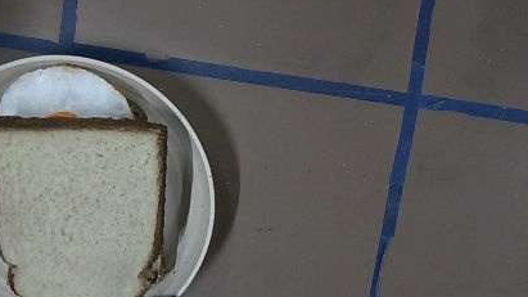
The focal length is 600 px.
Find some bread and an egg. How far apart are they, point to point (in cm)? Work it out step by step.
Bread: pixel (79, 183), depth ≈ 38.5 cm
Egg: pixel (62, 90), depth ≈ 39.7 cm
Difference in the image plane ≈ 6.2 cm
Depth difference = 39.7 - 38.5 = 1.2 cm
Distance = √(difference in the image plane² + depth difference²) = √(6.2² + 1.2²) = 6.3 cm
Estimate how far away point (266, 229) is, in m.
0.437
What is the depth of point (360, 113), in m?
0.429
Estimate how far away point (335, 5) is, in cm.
42.0
